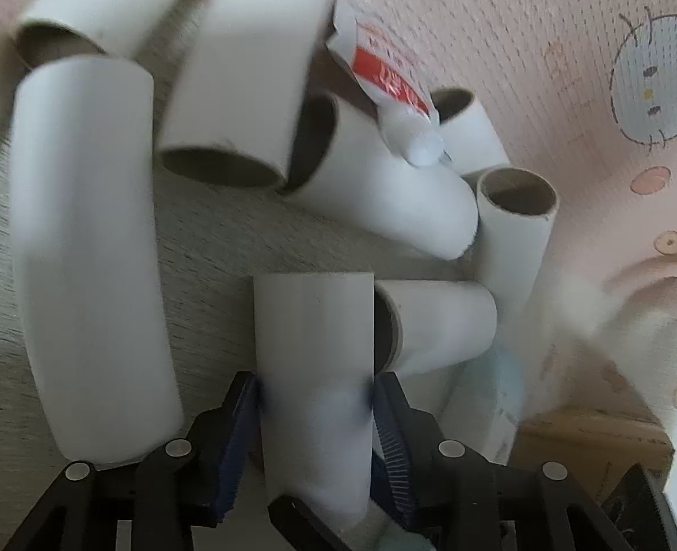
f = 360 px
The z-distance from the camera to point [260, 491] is 137mm.
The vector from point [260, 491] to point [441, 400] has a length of 142mm.
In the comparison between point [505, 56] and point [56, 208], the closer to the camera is point [56, 208].
